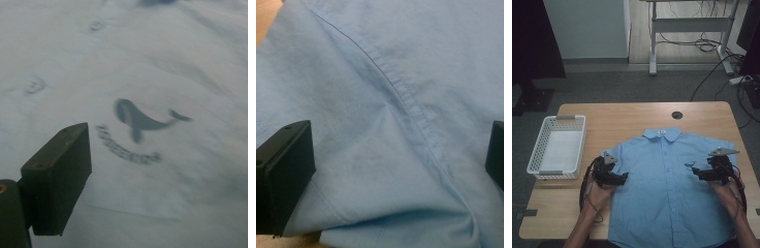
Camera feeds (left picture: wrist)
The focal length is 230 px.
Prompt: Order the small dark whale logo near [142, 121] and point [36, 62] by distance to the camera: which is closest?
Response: small dark whale logo near [142, 121]

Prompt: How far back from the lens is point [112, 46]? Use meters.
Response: 0.188

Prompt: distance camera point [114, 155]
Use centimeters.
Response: 13.9

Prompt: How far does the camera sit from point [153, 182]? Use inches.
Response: 5.0

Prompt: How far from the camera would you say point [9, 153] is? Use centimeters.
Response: 15.4

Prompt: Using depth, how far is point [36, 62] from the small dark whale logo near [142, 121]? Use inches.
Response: 4.2

